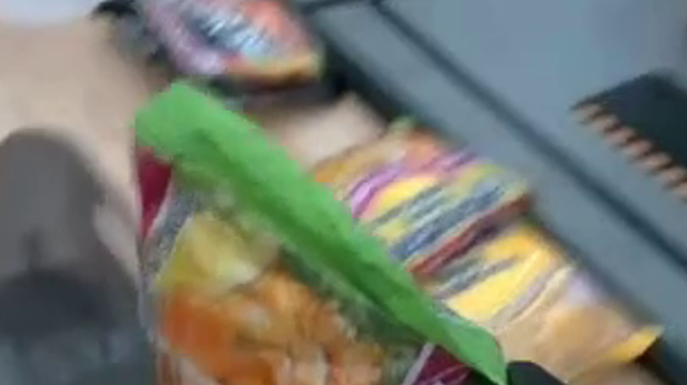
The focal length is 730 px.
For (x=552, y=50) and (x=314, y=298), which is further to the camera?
(x=552, y=50)

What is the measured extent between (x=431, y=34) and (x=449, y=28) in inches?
3.51

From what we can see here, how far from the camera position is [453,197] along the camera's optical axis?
39.6 centimetres

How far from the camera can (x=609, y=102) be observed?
2.173 metres

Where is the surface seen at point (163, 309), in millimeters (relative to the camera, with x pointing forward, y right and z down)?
(126, -30, 20)

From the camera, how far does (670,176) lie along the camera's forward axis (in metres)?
1.933

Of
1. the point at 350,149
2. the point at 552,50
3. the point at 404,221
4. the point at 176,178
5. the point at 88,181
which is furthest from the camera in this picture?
the point at 552,50

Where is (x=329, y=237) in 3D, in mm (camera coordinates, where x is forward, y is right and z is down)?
(110, -2, 7)

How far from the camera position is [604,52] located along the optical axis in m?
2.394

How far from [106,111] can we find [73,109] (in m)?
0.020

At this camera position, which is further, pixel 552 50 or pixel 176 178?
pixel 552 50

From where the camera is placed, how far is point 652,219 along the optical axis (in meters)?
1.792

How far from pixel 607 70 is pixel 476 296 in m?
2.141

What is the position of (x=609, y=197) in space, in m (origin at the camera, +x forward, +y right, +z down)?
(1.841, 0.691, 0.010)

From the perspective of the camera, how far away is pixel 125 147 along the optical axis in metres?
0.469

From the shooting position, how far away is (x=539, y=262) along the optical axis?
391mm

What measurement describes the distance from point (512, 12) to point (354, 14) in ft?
1.856

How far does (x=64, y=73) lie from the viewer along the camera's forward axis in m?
0.515

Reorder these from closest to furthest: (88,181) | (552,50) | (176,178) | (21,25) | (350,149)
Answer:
(176,178), (88,181), (350,149), (21,25), (552,50)

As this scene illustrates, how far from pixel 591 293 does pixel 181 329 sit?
30.1cm

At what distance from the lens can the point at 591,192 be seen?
1.842 m

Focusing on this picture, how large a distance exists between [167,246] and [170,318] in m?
0.012

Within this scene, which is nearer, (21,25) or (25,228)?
(25,228)
